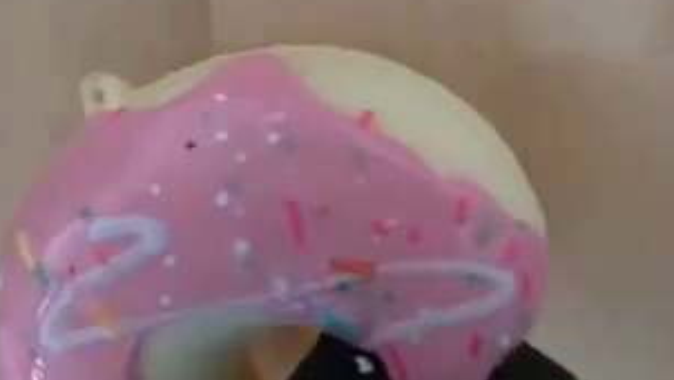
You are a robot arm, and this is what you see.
distance from camera to the pink donut seen at (271, 247)	79 millimeters
farther from viewpoint the point at (521, 253) vs the point at (559, 296)	the point at (559, 296)
the point at (16, 146) depth	127 millimeters
the point at (34, 88) distance from lens	123 millimeters
the point at (661, 363) depth value	118 millimeters
